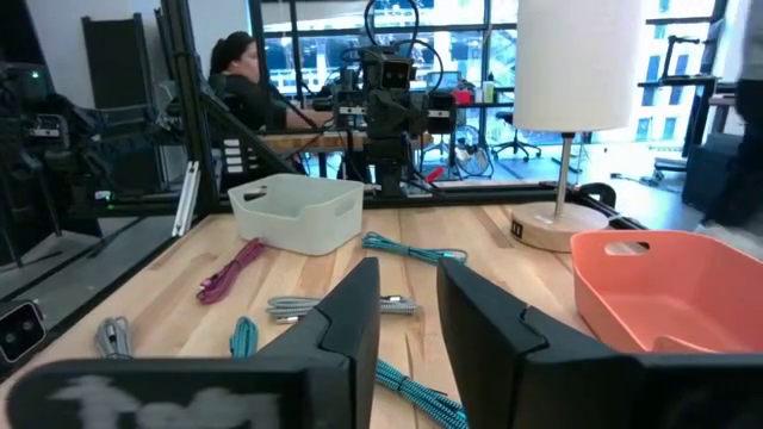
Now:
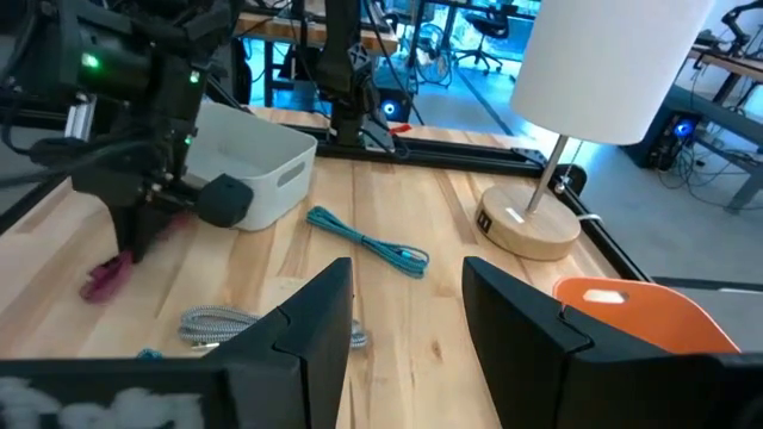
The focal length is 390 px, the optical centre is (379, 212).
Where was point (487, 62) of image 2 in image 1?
[525, 150]
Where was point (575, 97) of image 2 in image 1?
[558, 101]
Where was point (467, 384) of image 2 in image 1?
hidden
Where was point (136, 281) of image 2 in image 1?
[233, 289]
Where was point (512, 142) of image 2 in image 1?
[541, 181]
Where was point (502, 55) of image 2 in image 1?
[540, 143]
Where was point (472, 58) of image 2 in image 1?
[510, 149]
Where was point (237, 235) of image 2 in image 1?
[307, 259]
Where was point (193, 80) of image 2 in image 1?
moved
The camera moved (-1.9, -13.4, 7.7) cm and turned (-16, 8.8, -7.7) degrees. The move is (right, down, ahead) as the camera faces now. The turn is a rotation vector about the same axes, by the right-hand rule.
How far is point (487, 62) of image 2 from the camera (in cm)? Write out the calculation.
Same point in image 1: (525, 150)
Lens distortion: small
Without the rotation = (525, 150) rotated by (16, -8.8, 7.7) degrees = (483, 54)
Parallax in y = 54 - 62 = -8 px, too small to triangulate
Depth by eye: about 467.3 cm
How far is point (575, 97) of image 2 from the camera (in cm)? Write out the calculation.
Same point in image 1: (558, 101)
Lens distortion: small
Without the rotation = (558, 101) rotated by (16, -8.8, 7.7) degrees = (527, 5)
Parallax in y = 5 - 97 = -92 px
Pixels from centre = 5 - 212 = -207 px
Depth = (focal length * move down - pixels from centre * move ahead) / parallax = (390 * (-13.4) - (-207) * 7.7) / (-92) = (-5226 - (-1593.9)) / (-92) = -3632.1 / (-92) = 39.5 cm
